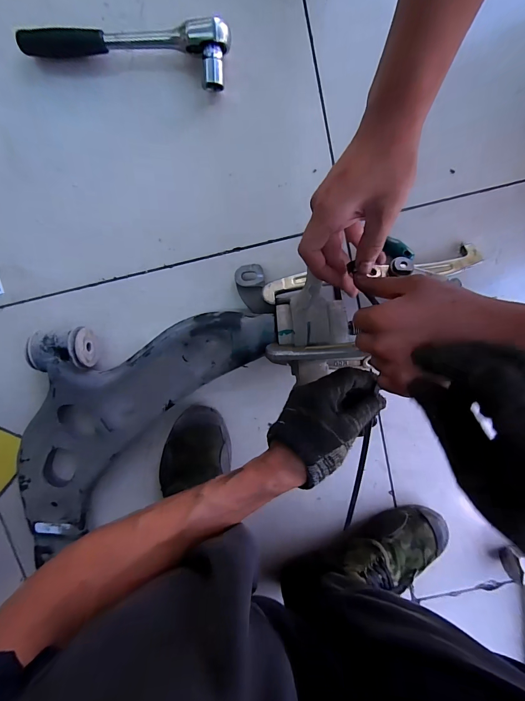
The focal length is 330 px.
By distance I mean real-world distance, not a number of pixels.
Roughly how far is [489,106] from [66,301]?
61.2 centimetres

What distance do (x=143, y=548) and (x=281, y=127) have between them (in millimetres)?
493

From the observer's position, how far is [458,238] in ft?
1.473

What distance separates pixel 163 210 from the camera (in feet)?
1.424

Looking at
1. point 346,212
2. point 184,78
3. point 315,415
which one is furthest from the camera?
point 184,78

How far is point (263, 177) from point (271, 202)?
0.032 metres

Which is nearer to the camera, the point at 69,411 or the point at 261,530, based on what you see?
the point at 69,411

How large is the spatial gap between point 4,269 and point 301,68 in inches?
18.71

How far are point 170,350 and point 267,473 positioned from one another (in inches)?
8.16

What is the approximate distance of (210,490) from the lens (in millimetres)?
302

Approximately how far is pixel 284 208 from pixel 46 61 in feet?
1.167

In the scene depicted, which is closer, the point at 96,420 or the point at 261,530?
the point at 96,420

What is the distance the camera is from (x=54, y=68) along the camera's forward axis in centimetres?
41.7

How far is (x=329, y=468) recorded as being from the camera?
1.035 feet

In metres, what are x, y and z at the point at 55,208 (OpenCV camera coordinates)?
(-0.273, -0.187, 0.431)

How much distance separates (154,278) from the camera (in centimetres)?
44.8

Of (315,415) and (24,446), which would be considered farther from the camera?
(24,446)

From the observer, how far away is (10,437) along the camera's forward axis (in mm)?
495

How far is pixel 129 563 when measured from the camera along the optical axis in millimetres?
269

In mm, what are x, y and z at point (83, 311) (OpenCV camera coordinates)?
(-249, -55, 455)

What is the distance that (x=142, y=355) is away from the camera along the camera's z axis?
43.0cm

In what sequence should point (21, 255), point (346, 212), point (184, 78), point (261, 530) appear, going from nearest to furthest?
1. point (346, 212)
2. point (184, 78)
3. point (21, 255)
4. point (261, 530)

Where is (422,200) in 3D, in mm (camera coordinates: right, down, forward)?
(217, -203, 442)
